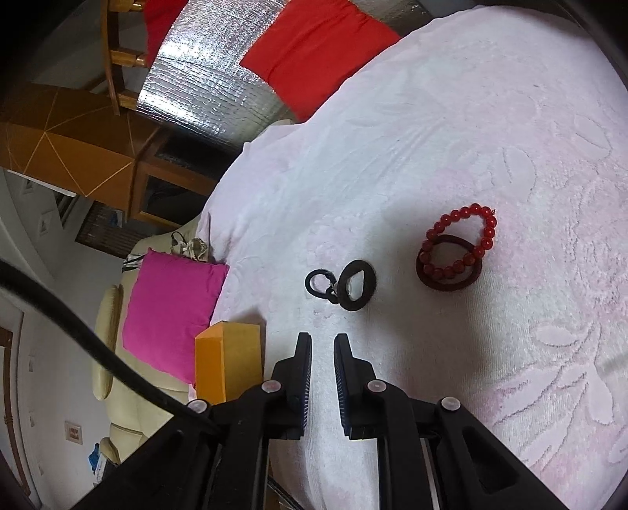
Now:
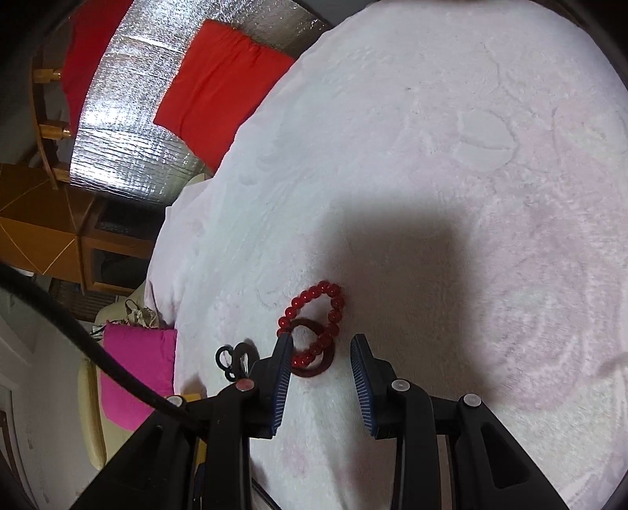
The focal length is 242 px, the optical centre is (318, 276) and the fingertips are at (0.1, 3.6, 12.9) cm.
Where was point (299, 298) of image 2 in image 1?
[449, 215]
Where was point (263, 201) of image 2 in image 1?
[392, 139]
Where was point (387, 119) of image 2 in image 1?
[523, 102]
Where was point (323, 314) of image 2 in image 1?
[473, 233]
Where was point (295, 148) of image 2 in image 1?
[428, 102]
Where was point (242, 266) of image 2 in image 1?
[362, 191]
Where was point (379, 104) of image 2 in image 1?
[514, 89]
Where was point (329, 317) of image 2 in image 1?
[481, 235]
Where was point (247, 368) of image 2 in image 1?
[354, 290]
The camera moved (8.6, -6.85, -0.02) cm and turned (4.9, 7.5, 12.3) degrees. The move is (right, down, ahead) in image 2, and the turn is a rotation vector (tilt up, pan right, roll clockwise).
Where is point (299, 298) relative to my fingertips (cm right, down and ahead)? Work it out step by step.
Match in image 1: (449, 215)
Lens distortion: too large to triangulate
Depth ~ 18.4 cm
Right of the camera = (x - centre x) * depth / focal length = (299 - 318) * 18.4 / 242 = -1.4 cm
Down from the camera = (y - centre y) * depth / focal length = (298 - 276) * 18.4 / 242 = 1.7 cm
Offset = (right, down, depth) - fingertips = (-1.4, 1.7, 18.4) - (0.1, 3.6, 12.9) = (-1.5, -1.9, 5.5) cm
Between the fingers? no
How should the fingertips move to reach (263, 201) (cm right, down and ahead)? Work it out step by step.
Match in image 1: (392, 139)
Lens distortion: too large to triangulate
Depth ~ 27.2 cm
Right of the camera ~ -6.4 cm
Down from the camera ~ -8.8 cm
Offset = (right, down, depth) - fingertips = (-6.4, -8.8, 27.2) - (0.1, 3.6, 12.9) = (-6.5, -12.4, 14.3) cm
Between the fingers? no
